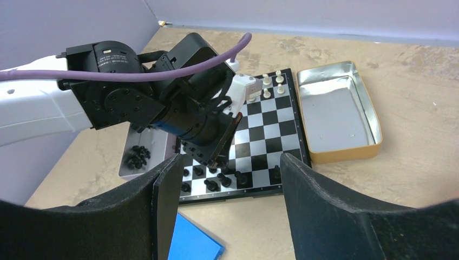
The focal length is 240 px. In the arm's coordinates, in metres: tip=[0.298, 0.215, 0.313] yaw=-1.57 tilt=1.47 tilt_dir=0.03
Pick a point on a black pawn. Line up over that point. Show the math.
Black pawn: pixel (225, 181)
Where the gripper would land: (291, 235)
Error right in the picture ≈ -0.107 m
Error up in the picture ≈ 0.098 m
Picture right, in the arm's axes = (cos(yaw), sin(yaw)) = (cos(-1.57), sin(-1.57)) = (0.001, -1.000)
Picture up, in the arm's axes = (-sin(yaw), cos(yaw)) = (1.000, 0.001)
Move = error right × picture right + error up × picture up = -0.107 × (0.001, -1.000) + 0.098 × (1.000, 0.001) = (0.098, 0.107) m
New position = tip + move = (0.298, 0.215) + (0.098, 0.107) = (0.396, 0.322) m
Distance to move = √(0.098² + 0.107²) = 0.145 m
Lined up already (within 0.02 m)? 0.145 ≥ 0.02, so no
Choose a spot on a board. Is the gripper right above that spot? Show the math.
Board: pixel (270, 135)
Where the gripper would land: (291, 235)
Error right in the picture ≈ -0.015 m
Error up in the picture ≈ 0.184 m
Picture right, in the arm's axes = (cos(yaw), sin(yaw)) = (cos(-1.57), sin(-1.57)) = (0.001, -1.000)
Picture up, in the arm's axes = (-sin(yaw), cos(yaw)) = (1.000, 0.001)
Move = error right × picture right + error up × picture up = -0.015 × (0.001, -1.000) + 0.184 × (1.000, 0.001) = (0.184, 0.015) m
New position = tip + move = (0.298, 0.215) + (0.184, 0.015) = (0.482, 0.230) m
Distance to move = √(0.184² + 0.015²) = 0.185 m
Lined up (within 0.02 m)? 0.185 ≥ 0.02, so no
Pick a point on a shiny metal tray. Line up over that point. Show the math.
Shiny metal tray: pixel (338, 114)
Where the gripper would land: (291, 235)
Error right in the picture ≈ 0.122 m
Error up in the picture ≈ 0.215 m
Picture right, in the arm's axes = (cos(yaw), sin(yaw)) = (cos(-1.57), sin(-1.57)) = (0.001, -1.000)
Picture up, in the arm's axes = (-sin(yaw), cos(yaw)) = (1.000, 0.001)
Move = error right × picture right + error up × picture up = 0.122 × (0.001, -1.000) + 0.215 × (1.000, 0.001) = (0.215, -0.122) m
New position = tip + move = (0.298, 0.215) + (0.215, -0.122) = (0.513, 0.093) m
Distance to move = √(0.215² + (-0.122)²) = 0.247 m
Lined up already (within 0.02 m)? 0.247 ≥ 0.02, so no
